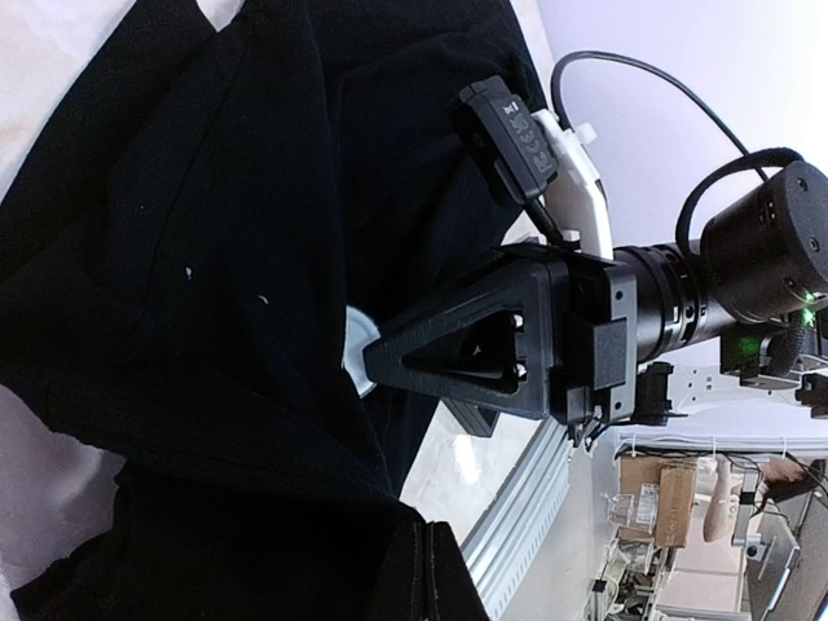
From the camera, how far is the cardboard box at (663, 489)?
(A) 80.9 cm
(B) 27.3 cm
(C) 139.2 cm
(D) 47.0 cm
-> (A) 80.9 cm
